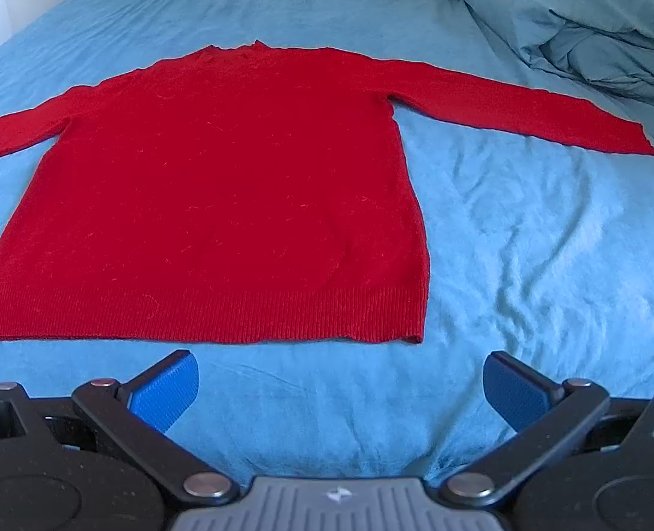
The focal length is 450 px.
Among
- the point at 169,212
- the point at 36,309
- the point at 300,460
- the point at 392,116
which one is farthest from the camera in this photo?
the point at 392,116

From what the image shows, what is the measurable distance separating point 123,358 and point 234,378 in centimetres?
10.0

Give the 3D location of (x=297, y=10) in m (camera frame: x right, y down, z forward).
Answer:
(-0.073, -0.592, 0.920)

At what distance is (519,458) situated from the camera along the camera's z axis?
6.4 centimetres

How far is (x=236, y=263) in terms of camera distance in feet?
1.374

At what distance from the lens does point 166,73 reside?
2.239 feet

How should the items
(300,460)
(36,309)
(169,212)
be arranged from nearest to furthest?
(300,460) < (36,309) < (169,212)

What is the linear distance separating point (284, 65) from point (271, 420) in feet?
1.884

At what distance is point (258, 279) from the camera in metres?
0.407

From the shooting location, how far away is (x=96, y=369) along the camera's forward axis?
339mm

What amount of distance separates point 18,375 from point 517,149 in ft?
2.090

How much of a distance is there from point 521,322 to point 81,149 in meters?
0.587

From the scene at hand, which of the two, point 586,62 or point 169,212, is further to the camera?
point 586,62

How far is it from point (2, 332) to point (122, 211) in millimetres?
191

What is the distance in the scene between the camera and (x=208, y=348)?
0.359m

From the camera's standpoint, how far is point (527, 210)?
1.563 ft

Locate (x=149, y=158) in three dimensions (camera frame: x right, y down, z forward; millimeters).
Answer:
(-227, -135, 529)

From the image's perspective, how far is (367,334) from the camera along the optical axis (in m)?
0.368

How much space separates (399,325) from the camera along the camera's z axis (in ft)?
1.224

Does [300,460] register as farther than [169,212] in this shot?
No

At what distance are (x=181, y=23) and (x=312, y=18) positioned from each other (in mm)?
311

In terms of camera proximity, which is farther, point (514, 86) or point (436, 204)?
point (514, 86)

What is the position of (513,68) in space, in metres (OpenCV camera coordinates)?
(0.332, -0.353, 0.699)
